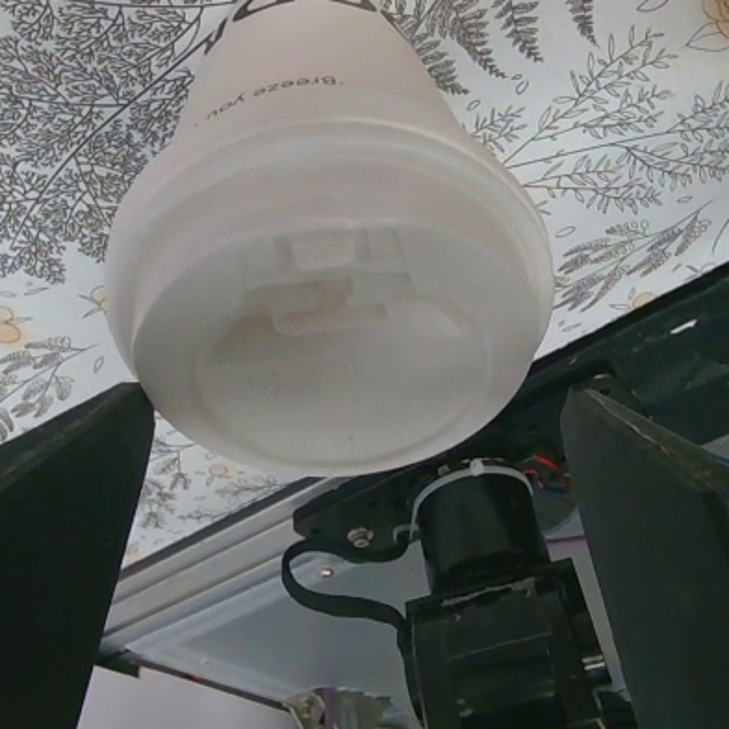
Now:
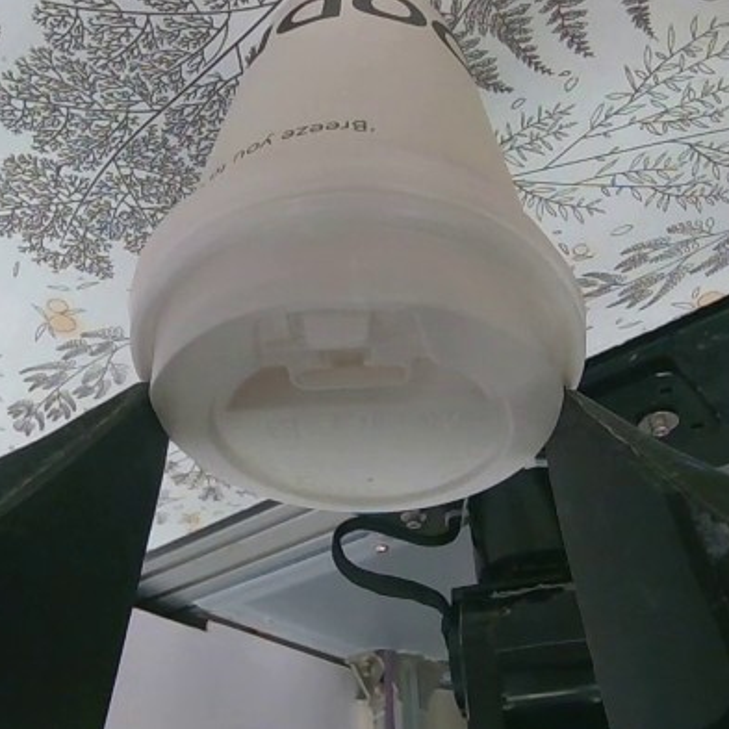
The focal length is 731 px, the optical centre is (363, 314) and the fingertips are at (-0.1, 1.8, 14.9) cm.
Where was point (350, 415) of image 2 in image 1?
[331, 365]
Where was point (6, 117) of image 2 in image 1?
out of view
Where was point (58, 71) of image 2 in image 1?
[23, 61]
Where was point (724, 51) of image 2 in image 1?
[657, 59]
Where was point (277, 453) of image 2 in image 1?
[257, 414]
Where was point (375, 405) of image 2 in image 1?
[356, 351]
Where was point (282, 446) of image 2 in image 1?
[263, 404]
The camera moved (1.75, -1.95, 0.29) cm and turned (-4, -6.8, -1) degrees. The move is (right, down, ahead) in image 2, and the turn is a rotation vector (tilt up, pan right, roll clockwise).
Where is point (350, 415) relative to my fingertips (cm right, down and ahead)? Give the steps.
In image 1: (331, 365)
Lens distortion: small
With the camera's turn undone = (331, 365) rotated by (4, 6.8, 1) degrees = (417, 314)
Parallax in y = 314 − 415 = -101 px
Pixels from centre = 314 − 314 = 0 px
Depth = (focal length × move down − pixels from centre × move ahead) ÷ parallax = (731 × (-1.95) − 0 × 0.29) ÷ (-101) = (-1425.45 − 0) ÷ (-101) = -1425.45 ÷ (-101) = 14.1 cm
Right of the camera = (x − centre x) × depth ÷ focal length = (350 − 363) × 14.1 ÷ 731 = -0.3 cm
Down from the camera = (y − centre y) × depth ÷ focal length = (415 − 314) × 14.1 ÷ 731 = 1.9 cm
Offset = (right, down, depth) − fingertips = (-0.3, 1.9, 14.1) − (-0.1, 1.8, 14.9) = (-0.2, 0.1, -0.8) cm
Between the fingers? yes
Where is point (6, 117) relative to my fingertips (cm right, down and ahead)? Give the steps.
In image 1: out of view, so can't triangulate
Depth by eye ≈ 23.1 cm
Right of the camera = (x − centre x) × depth ÷ focal length = (6 − 363) × 23.1 ÷ 731 = -11.3 cm
Down from the camera = (y − centre y) × depth ÷ focal length = (117 − 314) × 23.1 ÷ 731 = -6.2 cm
Offset = (right, down, depth) − fingertips = (-11.3, -6.2, 23.1) − (-0.1, 1.8, 14.9) = (-11.2, -8.0, 8.2) cm
Between the fingers? no
